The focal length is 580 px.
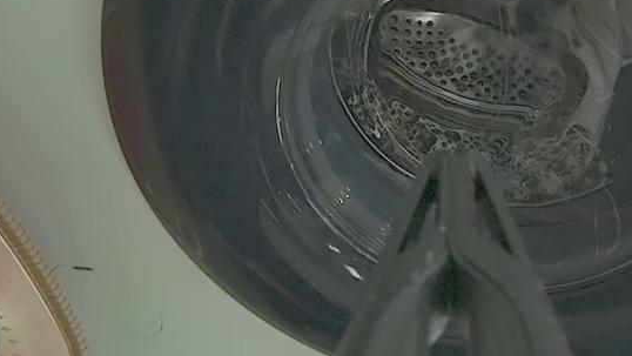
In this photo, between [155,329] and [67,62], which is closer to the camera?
[67,62]

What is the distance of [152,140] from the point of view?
0.414 metres

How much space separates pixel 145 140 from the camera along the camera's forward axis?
1.363 ft

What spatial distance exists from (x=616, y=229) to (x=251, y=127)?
280 millimetres

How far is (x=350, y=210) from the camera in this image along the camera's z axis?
0.475 m

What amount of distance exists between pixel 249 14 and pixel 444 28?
127 millimetres

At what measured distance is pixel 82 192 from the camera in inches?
20.27

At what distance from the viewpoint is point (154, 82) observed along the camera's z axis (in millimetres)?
387

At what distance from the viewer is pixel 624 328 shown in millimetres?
420

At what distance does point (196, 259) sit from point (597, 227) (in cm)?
30.8

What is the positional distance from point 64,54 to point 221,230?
0.526 feet

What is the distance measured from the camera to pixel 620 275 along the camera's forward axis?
0.413 metres

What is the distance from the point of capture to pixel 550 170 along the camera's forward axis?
42.1 cm

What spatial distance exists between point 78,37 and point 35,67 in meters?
0.051

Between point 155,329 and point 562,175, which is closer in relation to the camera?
point 562,175

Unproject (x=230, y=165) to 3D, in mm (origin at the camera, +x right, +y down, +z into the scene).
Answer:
(-57, -9, 428)

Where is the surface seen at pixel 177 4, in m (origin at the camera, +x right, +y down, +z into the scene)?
(-0.078, -0.100, 0.352)

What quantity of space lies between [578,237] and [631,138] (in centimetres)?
9.9

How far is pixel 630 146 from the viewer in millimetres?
374

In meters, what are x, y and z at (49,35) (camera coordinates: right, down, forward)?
(-0.174, -0.096, 0.424)
